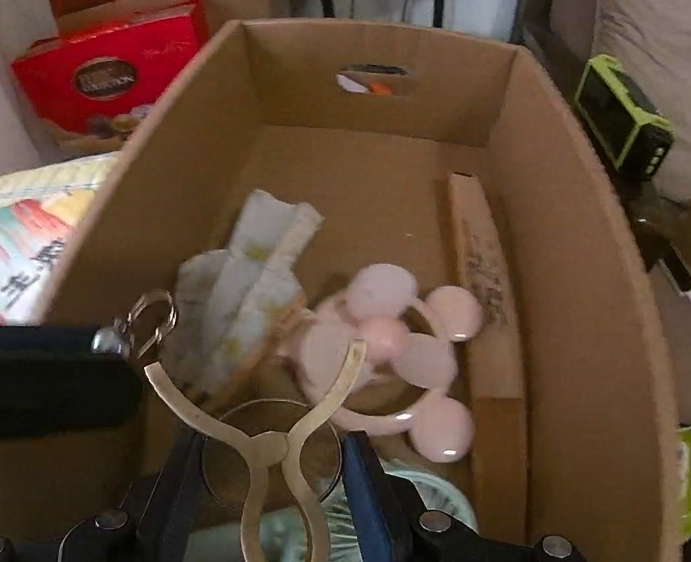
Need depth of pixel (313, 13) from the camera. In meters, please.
0.814
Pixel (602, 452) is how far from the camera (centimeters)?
14.6
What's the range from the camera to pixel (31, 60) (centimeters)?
47.0
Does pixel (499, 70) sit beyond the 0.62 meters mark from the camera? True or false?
False
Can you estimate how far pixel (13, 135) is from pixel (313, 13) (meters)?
0.670
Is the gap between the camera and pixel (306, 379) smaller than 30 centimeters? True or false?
True
